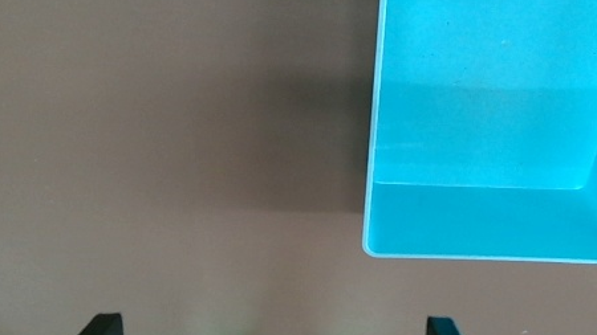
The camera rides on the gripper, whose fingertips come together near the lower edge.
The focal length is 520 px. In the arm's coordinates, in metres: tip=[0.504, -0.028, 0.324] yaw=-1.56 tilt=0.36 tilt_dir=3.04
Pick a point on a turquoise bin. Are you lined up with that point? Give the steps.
Turquoise bin: pixel (556, 21)
Spot straight below the gripper: (312, 43)
Error right in the picture ~ 0.209 m
Error up in the picture ~ 0.020 m
Picture right, in the arm's axes = (cos(yaw), sin(yaw)) = (cos(-1.56), sin(-1.56)) = (0.011, -1.000)
Picture up, in the arm's axes = (-sin(yaw), cos(yaw)) = (1.000, 0.011)
Move = error right * picture right + error up * picture up = 0.209 * (0.011, -1.000) + 0.020 * (1.000, 0.011) = (0.022, -0.209) m
New position = tip + move = (0.504, -0.028) + (0.022, -0.209) = (0.526, -0.237) m
Length of the move = sqrt(0.022**2 + (-0.209)**2) = 0.210 m
Lined up (within 0.02 m)? 0.210 >= 0.02, so no
